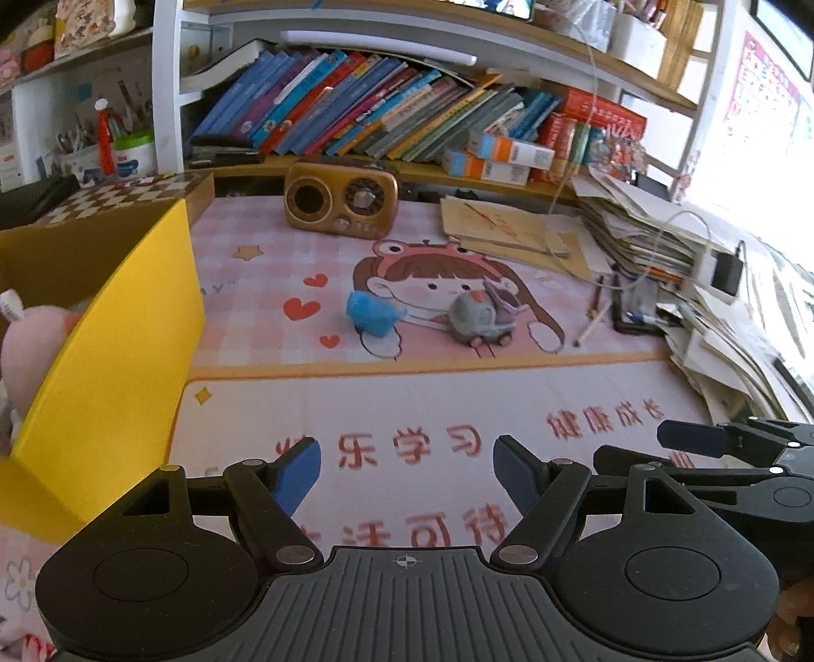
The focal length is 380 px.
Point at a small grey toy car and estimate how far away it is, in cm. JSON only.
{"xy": [482, 315], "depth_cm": 31.3}
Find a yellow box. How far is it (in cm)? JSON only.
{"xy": [97, 426], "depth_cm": 13.0}
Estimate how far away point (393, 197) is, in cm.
41.0
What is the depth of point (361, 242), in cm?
44.0
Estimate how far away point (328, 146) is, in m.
0.57
